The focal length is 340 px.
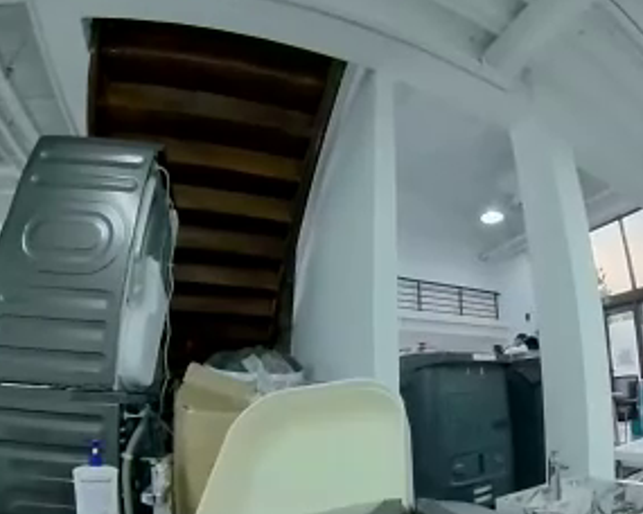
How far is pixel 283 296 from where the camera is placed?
260.6cm

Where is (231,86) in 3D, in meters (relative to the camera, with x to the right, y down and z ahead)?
(-0.496, -0.909, 1.826)

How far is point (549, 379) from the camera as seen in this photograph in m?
1.21

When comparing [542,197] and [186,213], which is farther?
[186,213]

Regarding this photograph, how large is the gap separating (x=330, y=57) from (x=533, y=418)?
7.128ft

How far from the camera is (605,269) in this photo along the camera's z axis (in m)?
4.37

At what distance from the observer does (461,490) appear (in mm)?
1049

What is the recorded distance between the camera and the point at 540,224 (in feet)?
4.70

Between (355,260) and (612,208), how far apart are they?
4.81 meters

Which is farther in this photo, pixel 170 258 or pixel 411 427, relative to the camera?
pixel 170 258

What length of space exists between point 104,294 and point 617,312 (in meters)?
6.18

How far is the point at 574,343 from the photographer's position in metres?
1.12

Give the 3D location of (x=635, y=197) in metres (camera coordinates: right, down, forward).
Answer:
(2.462, -0.625, 2.074)

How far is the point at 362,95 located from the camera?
5.719 feet

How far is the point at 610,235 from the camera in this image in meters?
4.42

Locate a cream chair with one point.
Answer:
(298, 461)

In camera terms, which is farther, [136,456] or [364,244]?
[364,244]

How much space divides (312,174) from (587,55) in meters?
1.68
